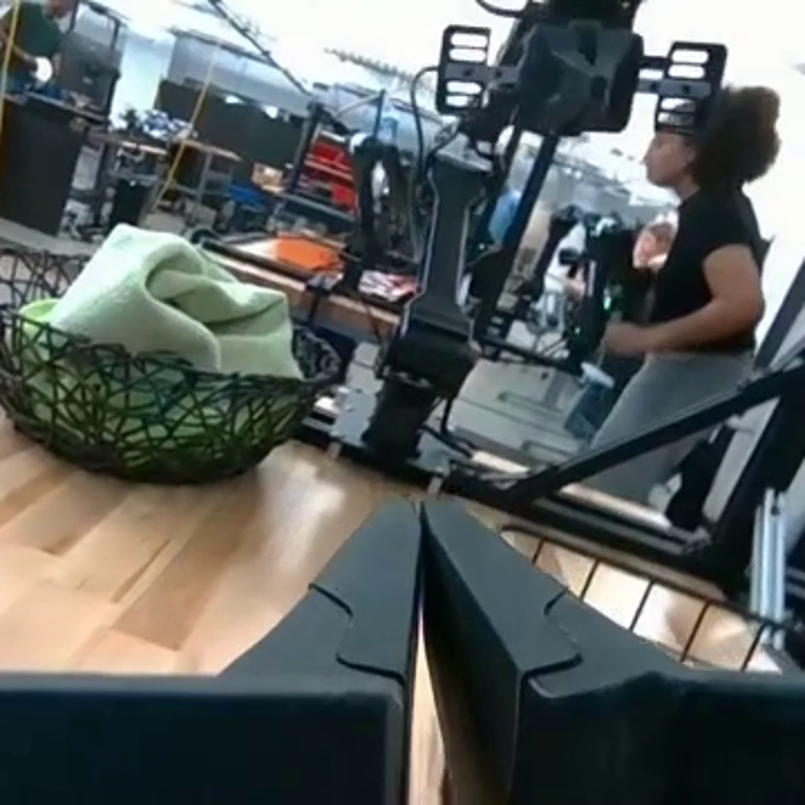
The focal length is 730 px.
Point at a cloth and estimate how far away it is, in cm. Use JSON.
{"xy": [157, 300], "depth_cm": 51.8}
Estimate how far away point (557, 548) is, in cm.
70.7
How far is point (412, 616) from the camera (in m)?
0.070
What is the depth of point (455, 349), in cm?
71.2
